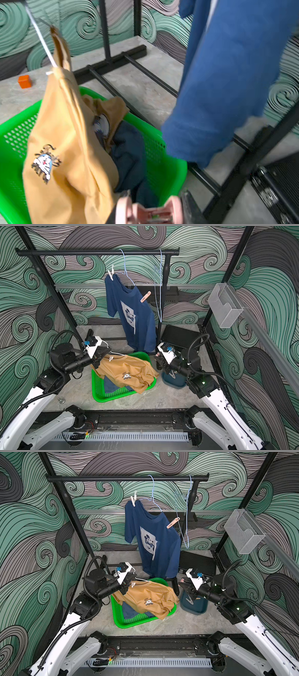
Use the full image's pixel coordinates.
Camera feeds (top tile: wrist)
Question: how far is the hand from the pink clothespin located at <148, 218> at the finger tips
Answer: 1.5cm, roughly.

